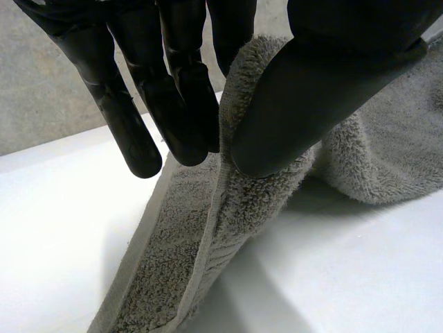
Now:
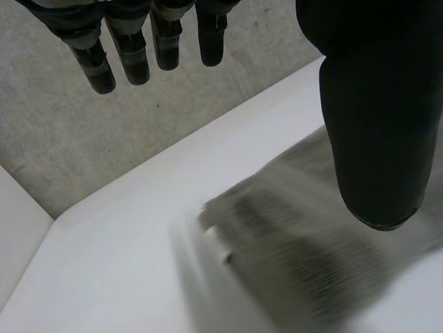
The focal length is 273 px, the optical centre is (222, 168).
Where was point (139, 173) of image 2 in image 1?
[65, 143]
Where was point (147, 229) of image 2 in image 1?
[46, 199]
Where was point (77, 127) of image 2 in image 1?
[1, 75]
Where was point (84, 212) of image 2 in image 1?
out of view
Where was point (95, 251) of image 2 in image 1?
out of view
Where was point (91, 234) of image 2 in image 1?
out of view
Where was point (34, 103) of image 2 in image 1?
out of view
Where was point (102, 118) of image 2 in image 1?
[36, 73]
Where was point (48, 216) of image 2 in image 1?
out of view
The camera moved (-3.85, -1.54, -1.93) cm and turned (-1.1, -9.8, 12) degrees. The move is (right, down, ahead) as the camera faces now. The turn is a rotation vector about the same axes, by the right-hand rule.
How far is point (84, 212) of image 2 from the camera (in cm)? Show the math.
Same point in image 1: out of view, so can't triangulate
Depth ≈ 56.8 cm
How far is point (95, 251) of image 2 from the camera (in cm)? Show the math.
Same point in image 1: out of view, so can't triangulate
Depth ≈ 39.0 cm
